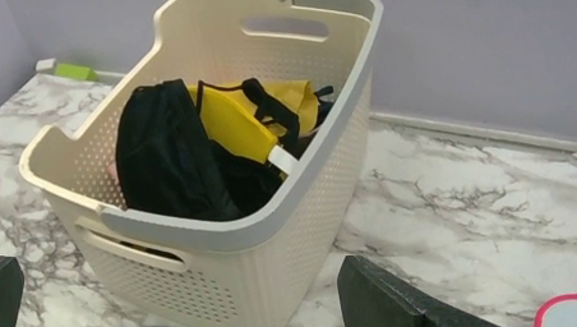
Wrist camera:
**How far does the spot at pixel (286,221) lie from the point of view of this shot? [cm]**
approximately 43.4 centimeters

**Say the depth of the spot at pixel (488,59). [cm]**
approximately 69.6 centimeters

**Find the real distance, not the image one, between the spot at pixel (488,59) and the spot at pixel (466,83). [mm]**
approximately 41 millimeters

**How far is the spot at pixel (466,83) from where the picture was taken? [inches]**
approximately 28.6 inches

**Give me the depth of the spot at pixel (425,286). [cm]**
approximately 58.2 centimeters

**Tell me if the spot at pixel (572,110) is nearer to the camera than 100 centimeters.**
yes

